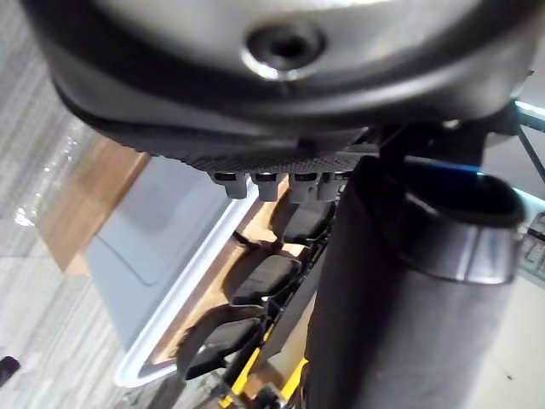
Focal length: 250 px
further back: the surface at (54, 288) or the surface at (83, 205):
The surface at (54, 288).
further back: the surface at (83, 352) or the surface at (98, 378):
The surface at (98, 378).
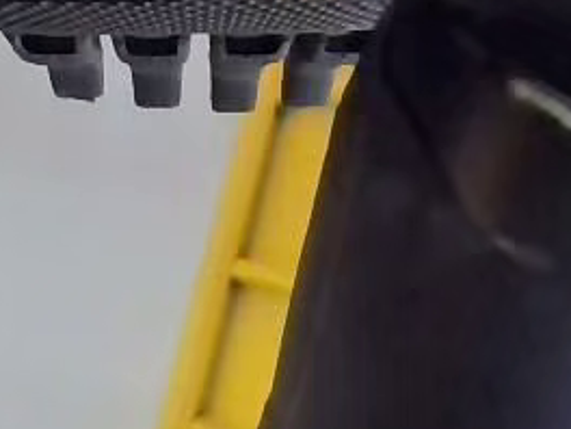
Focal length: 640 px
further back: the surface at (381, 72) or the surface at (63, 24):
The surface at (63, 24).
